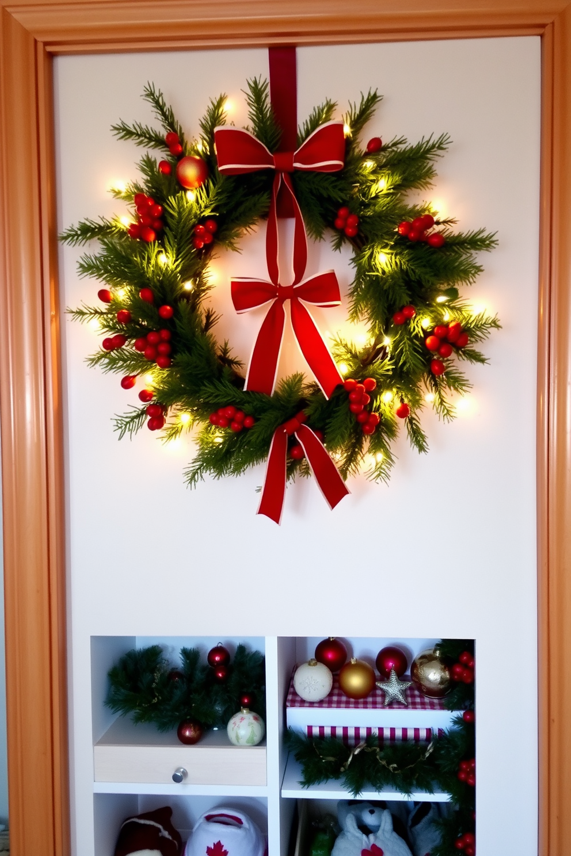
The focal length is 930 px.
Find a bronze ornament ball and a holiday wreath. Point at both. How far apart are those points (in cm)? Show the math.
Bronze ornament ball: at (430, 675), depth ≈ 129.8 cm
Holiday wreath: at (322, 208), depth ≈ 121.5 cm
Difference in the image plane ≈ 65.1 cm
Depth difference = 129.8 − 121.5 = 8.3 cm
Straight-line distance = √(difference in the image plane² + depth difference²) = √(65.1² + 8.3²) = 65.6 cm
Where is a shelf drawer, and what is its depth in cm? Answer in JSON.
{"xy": [177, 757], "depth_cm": 126.6}
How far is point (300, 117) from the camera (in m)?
1.22
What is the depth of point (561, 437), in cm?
120.3
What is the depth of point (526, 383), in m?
1.23
